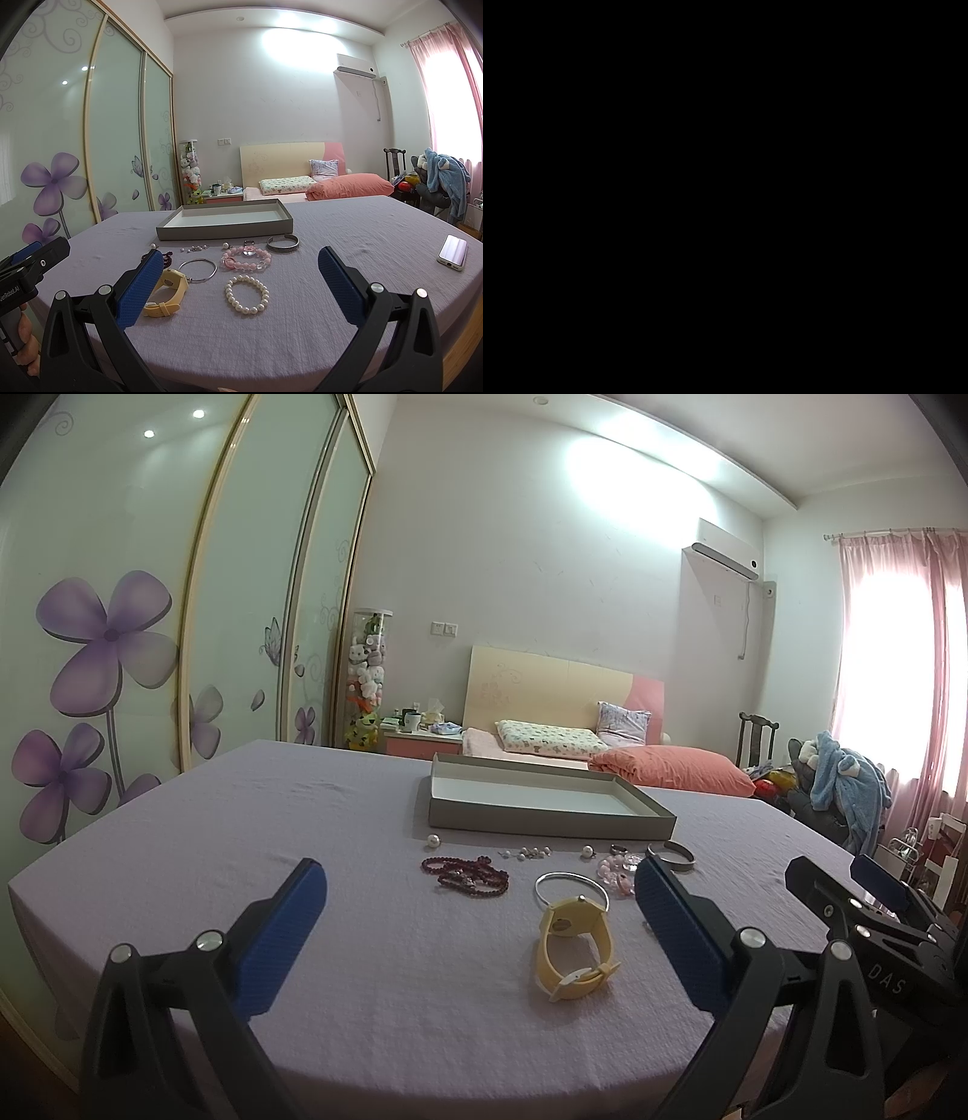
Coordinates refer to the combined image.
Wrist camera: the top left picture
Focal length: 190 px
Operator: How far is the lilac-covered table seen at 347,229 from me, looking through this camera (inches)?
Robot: 15.1 inches
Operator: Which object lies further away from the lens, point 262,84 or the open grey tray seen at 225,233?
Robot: point 262,84
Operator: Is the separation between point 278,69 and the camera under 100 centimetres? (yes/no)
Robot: no
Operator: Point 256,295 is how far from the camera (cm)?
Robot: 22.5 centimetres
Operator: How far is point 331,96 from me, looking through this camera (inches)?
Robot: 88.8 inches
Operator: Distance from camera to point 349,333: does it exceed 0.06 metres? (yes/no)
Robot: yes
